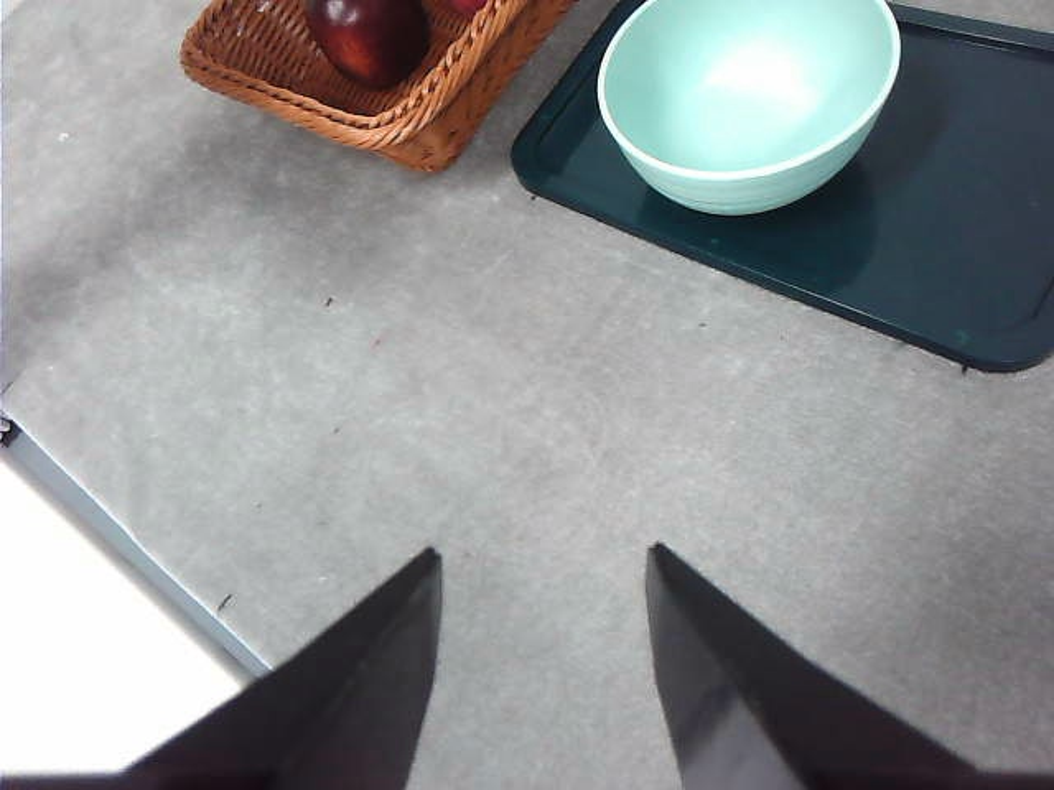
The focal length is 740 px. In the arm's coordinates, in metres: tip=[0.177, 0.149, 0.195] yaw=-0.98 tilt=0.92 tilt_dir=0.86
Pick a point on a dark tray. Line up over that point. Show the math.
Dark tray: pixel (924, 246)
Spot straight below the gripper: (700, 697)
Gap right in the picture ≈ 0.112 m
Gap up in the picture ≈ 0.172 m
Picture right, in the arm's axes = (cos(yaw), sin(yaw)) = (cos(-0.98), sin(-0.98)) = (0.557, -0.830)
Picture up, in the arm's axes = (-sin(yaw), cos(yaw)) = (0.830, 0.557)
Move = gap right × picture right + gap up × picture up = 0.112 × (0.557, -0.830) + 0.172 × (0.830, 0.557) = (0.205, 0.003) m
New position = tip + move = (0.177, 0.149) + (0.205, 0.003) = (0.382, 0.152) m
Distance to move = √(0.205² + 0.003²) = 0.205 m
Lined up before the move (within 0.02 m)? 0.205 ≥ 0.02, so no
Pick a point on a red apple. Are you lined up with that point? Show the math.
Red apple: pixel (374, 40)
Spot straight below the gripper: (700, 697)
Gap right in the picture ≈ -0.136 m
Gap up in the picture ≈ 0.337 m
Picture right, in the arm's axes = (cos(yaw), sin(yaw)) = (cos(-0.98), sin(-0.98)) = (0.557, -0.830)
Picture up, in the arm's axes = (-sin(yaw), cos(yaw)) = (0.830, 0.557)
Move = gap right × picture right + gap up × picture up = -0.136 × (0.557, -0.830) + 0.337 × (0.830, 0.557) = (0.204, 0.301) m
New position = tip + move = (0.177, 0.149) + (0.204, 0.301) = (0.381, 0.450) m
Distance to move = √(0.204² + 0.301²) = 0.364 m
Lined up (within 0.02 m)? 0.364 ≥ 0.02, so no
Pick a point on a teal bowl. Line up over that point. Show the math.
Teal bowl: pixel (736, 102)
Spot straight below the gripper: (700, 697)
Gap right in the picture ≈ 0.047 m
Gap up in the picture ≈ 0.268 m
Picture right, in the arm's axes = (cos(yaw), sin(yaw)) = (cos(-0.98), sin(-0.98)) = (0.557, -0.830)
Picture up, in the arm's axes = (-sin(yaw), cos(yaw)) = (0.830, 0.557)
Move = gap right × picture right + gap up × picture up = 0.047 × (0.557, -0.830) + 0.268 × (0.830, 0.557) = (0.249, 0.110) m
New position = tip + move = (0.177, 0.149) + (0.249, 0.110) = (0.426, 0.259) m
Distance to move = √(0.249² + 0.110²) = 0.272 m
Lined up before the move (within 0.02 m)? 0.272 ≥ 0.02, so no
